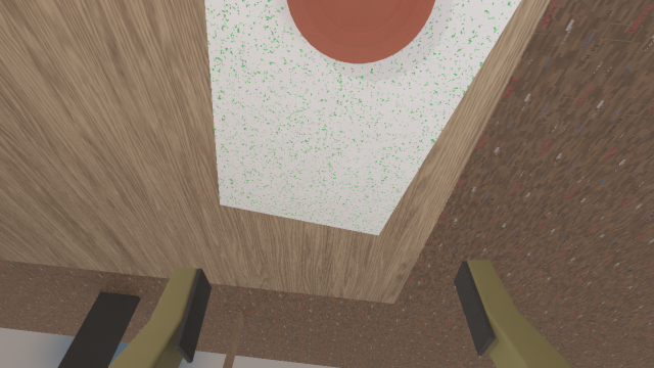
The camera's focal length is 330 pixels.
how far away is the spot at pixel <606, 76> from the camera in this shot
1.046 m.

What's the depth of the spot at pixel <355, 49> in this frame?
0.361 m.

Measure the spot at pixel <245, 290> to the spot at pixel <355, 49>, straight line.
2.538 m.

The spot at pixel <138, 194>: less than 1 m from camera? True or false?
True.

